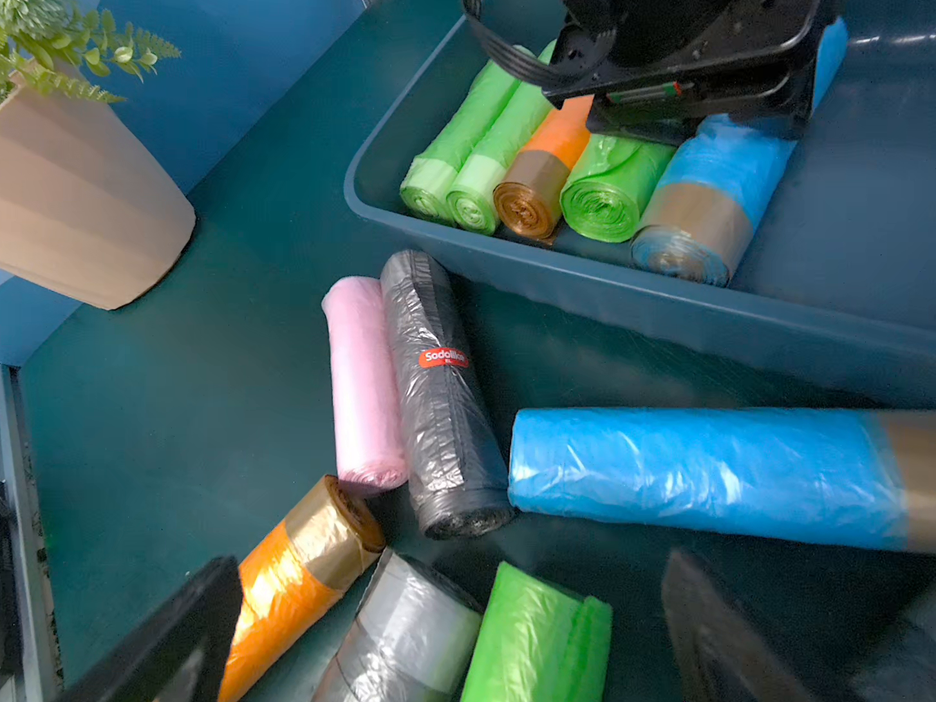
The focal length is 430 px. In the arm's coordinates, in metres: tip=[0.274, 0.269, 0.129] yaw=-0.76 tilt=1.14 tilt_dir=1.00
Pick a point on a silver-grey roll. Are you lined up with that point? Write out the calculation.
Silver-grey roll: at (397, 650)
Going straight down, the gripper lands at: (532, 631)
Error right in the image ≈ -0.052 m
Error up in the image ≈ -0.004 m
Image right, in the arm's axes = (cos(yaw), sin(yaw)) = (cos(-0.76), sin(-0.76)) = (0.725, -0.689)
Image up, in the arm's axes = (-sin(yaw), cos(yaw)) = (0.689, 0.725)
Move = error right · image right + error up · image up = -0.052 · (0.725, -0.689) + (-0.004) · (0.689, 0.725) = (-0.040, 0.033) m
New position = tip + move = (0.274, 0.269) + (-0.040, 0.033) = (0.234, 0.302) m
Length of the move = √((-0.040)² + 0.033²) = 0.052 m
Lined up (within 0.02 m)? 0.052 ≥ 0.02, so no
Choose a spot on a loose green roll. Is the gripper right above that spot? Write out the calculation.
Loose green roll: at (532, 656)
Going straight down, the gripper lands at: (532, 631)
Error right in the image ≈ -0.001 m
Error up in the image ≈ -0.006 m
Image right, in the arm's axes = (cos(yaw), sin(yaw)) = (cos(-0.76), sin(-0.76)) = (0.725, -0.689)
Image up, in the arm's axes = (-sin(yaw), cos(yaw)) = (0.689, 0.725)
Move = error right · image right + error up · image up = -0.001 · (0.725, -0.689) + (-0.006) · (0.689, 0.725) = (-0.005, -0.004) m
New position = tip + move = (0.274, 0.269) + (-0.005, -0.004) = (0.269, 0.265) m
Length of the move = √((-0.005)² + (-0.004)²) = 0.006 m
Lined up (within 0.02 m)? 0.006 < 0.02, so yes
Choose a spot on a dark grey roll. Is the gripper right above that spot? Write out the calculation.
Dark grey roll: at (441, 389)
Going straight down, the gripper lands at: (532, 631)
Error right in the image ≈ -0.031 m
Error up in the image ≈ 0.097 m
Image right, in the arm's axes = (cos(yaw), sin(yaw)) = (cos(-0.76), sin(-0.76)) = (0.725, -0.689)
Image up, in the arm's axes = (-sin(yaw), cos(yaw)) = (0.689, 0.725)
Move = error right · image right + error up · image up = -0.031 · (0.725, -0.689) + 0.097 · (0.689, 0.725) = (0.044, 0.092) m
New position = tip + move = (0.274, 0.269) + (0.044, 0.092) = (0.318, 0.361) m
Length of the move = √(0.044² + 0.092²) = 0.102 m
Lined up (within 0.02 m)? 0.102 ≥ 0.02, so no
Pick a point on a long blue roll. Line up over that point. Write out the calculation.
Long blue roll: at (704, 476)
Going straight down, the gripper lands at: (532, 631)
Error right in the image ≈ 0.068 m
Error up in the image ≈ 0.041 m
Image right, in the arm's axes = (cos(yaw), sin(yaw)) = (cos(-0.76), sin(-0.76)) = (0.725, -0.689)
Image up, in the arm's axes = (-sin(yaw), cos(yaw)) = (0.689, 0.725)
Move = error right · image right + error up · image up = 0.068 · (0.725, -0.689) + 0.041 · (0.689, 0.725) = (0.078, -0.017) m
New position = tip + move = (0.274, 0.269) + (0.078, -0.017) = (0.352, 0.252) m
Length of the move = √(0.078² + (-0.017)²) = 0.080 m
Lined up before the move (within 0.02 m)? 0.080 ≥ 0.02, so no
